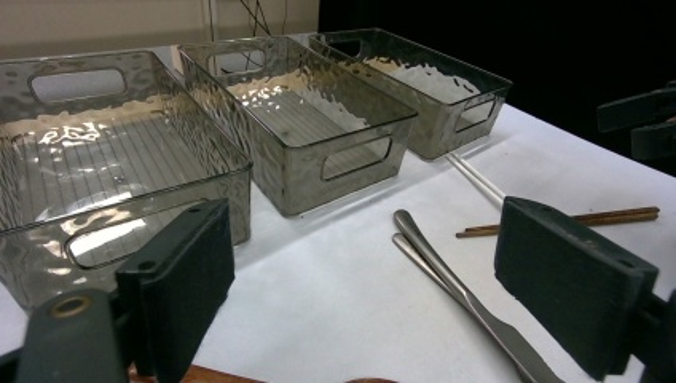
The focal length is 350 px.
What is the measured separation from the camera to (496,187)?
15.76 inches

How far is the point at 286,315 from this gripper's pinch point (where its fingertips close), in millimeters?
160

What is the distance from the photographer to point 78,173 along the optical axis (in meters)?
0.325

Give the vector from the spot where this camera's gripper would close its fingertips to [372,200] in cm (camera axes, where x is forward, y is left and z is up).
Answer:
(24.0, -2.6, -0.2)

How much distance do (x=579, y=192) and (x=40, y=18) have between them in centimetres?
99.8

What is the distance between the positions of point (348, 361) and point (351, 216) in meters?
0.138

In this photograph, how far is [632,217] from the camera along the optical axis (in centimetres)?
37.9

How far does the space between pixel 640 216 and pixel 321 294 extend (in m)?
0.375

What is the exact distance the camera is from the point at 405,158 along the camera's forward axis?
1.382 feet

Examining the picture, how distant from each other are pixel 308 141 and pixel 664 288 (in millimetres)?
377

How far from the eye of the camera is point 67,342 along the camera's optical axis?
49 millimetres

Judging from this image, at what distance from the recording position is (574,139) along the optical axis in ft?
1.733

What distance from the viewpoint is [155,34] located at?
2.737 feet

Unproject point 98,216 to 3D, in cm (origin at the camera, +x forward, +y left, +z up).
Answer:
(19.4, 13.5, -1.4)

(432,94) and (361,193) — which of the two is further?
(432,94)

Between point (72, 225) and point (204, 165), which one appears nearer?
point (72, 225)

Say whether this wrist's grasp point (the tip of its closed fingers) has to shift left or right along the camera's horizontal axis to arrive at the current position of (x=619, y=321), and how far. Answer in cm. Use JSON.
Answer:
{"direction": "right", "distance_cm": 4.2}

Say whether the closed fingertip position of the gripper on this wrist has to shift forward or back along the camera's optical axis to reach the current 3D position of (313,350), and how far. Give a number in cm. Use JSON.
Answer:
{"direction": "forward", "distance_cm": 11.4}

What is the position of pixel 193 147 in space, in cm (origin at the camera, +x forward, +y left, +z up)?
(37.0, 15.3, 4.7)

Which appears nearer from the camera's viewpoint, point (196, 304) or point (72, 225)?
point (196, 304)

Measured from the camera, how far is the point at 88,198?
30.0 cm

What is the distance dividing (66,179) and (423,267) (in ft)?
1.087

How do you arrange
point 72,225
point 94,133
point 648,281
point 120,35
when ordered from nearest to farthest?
point 648,281 < point 72,225 < point 94,133 < point 120,35

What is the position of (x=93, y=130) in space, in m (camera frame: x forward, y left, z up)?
(0.381, 0.271, 0.068)

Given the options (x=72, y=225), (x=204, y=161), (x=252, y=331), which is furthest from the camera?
(x=204, y=161)

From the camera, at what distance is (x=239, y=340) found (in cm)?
22.4

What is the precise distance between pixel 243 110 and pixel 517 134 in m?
0.409
